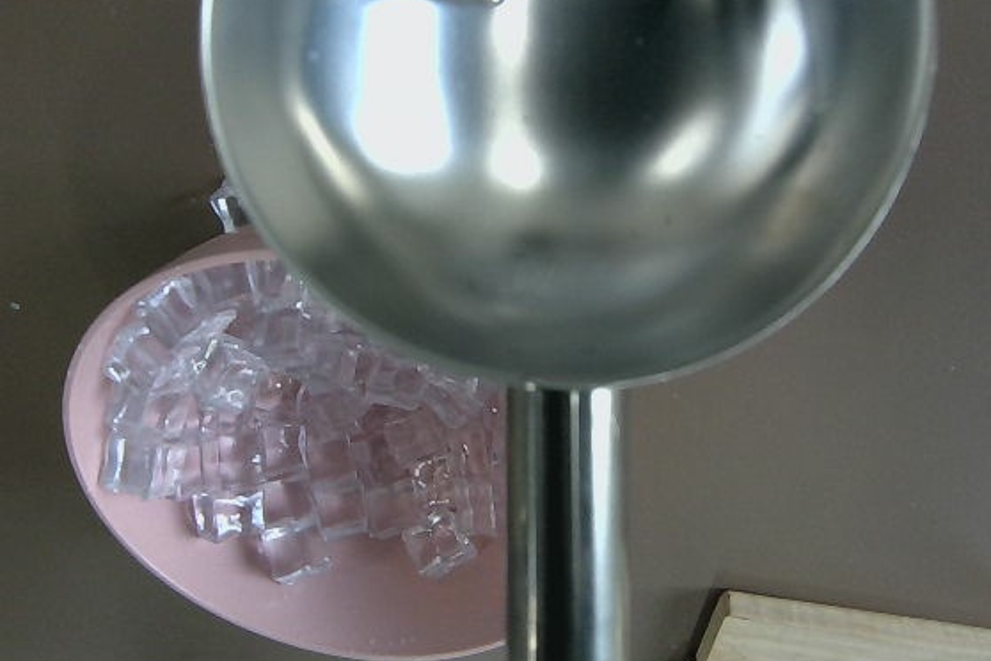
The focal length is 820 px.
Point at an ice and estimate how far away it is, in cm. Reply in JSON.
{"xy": [295, 553], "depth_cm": 35.7}
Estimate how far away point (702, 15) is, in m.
0.117
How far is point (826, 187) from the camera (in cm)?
11.0
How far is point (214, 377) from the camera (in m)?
0.308
